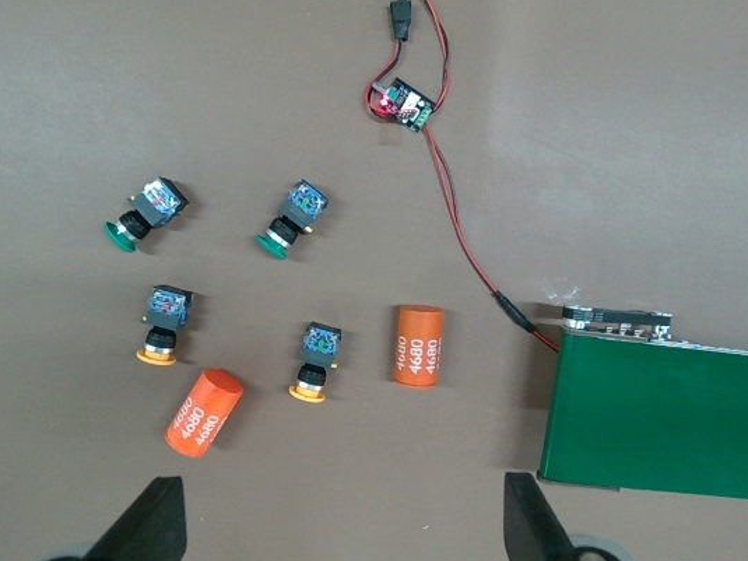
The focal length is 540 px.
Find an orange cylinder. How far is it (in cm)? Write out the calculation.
Location: (217, 391)
Edges: (179, 452), (228, 374)
Span in pixels = √((228 − 179)² + (452 − 374)²) = 92 px
Physical span ≈ 9.0 cm
Distance from the camera = focal length × physical span ÷ span in pixels = 540 × 9.0 ÷ 92 = 52.8 cm
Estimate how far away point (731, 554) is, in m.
0.625
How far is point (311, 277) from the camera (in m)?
0.575
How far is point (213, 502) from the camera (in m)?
0.601
